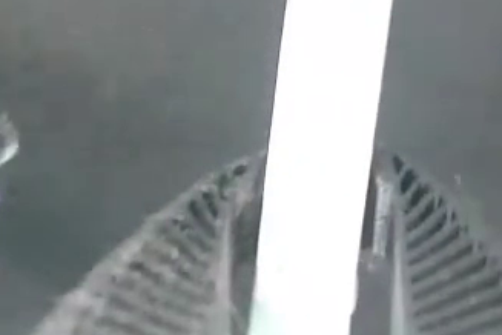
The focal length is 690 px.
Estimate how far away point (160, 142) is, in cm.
23.6
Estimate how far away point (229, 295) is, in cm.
9.9
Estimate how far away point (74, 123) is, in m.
0.234
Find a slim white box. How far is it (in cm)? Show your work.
Position in the image: (329, 59)
Opposite edges: (267, 157), (371, 169)
Span in pixels = sqrt((371 - 267)^2 + (169 - 157)^2) = 105 px
True span ≈ 1.8 cm
Distance from the camera = focal length * true span / span in pixels = 690 * 1.8 / 105 = 11.8 cm
